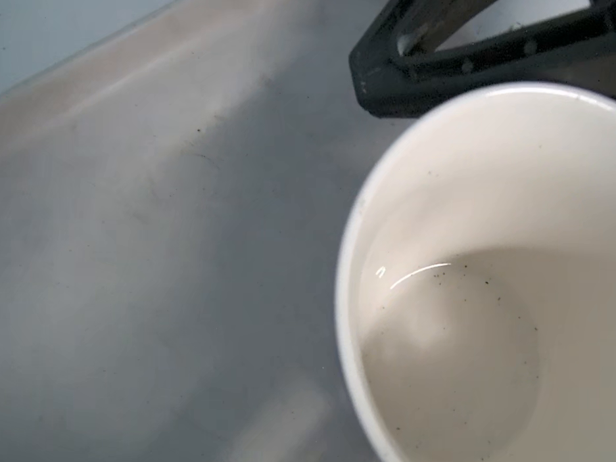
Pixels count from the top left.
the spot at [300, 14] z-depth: 0.204m
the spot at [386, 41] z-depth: 0.122m
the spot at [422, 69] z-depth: 0.114m
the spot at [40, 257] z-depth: 0.168m
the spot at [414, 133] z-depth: 0.085m
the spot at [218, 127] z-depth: 0.185m
